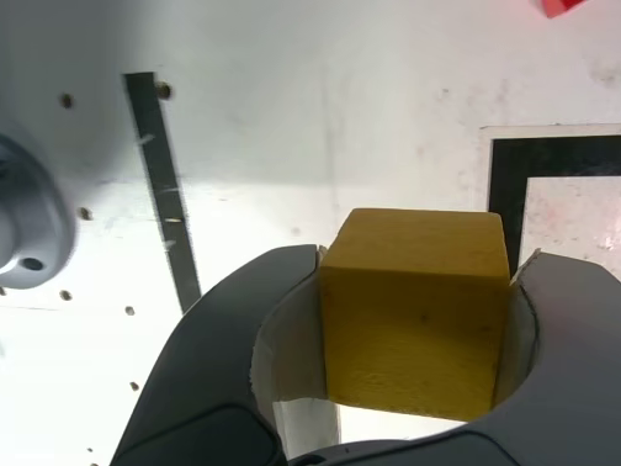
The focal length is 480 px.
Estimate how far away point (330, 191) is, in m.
0.258
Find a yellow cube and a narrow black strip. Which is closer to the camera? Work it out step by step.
Yellow cube: pixel (413, 282), depth ≈ 9.8 cm
Narrow black strip: pixel (142, 95), depth ≈ 26.0 cm
Comparison: 9.8 < 26.0
Answer: yellow cube
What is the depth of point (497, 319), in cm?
9.8
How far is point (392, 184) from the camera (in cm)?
24.8
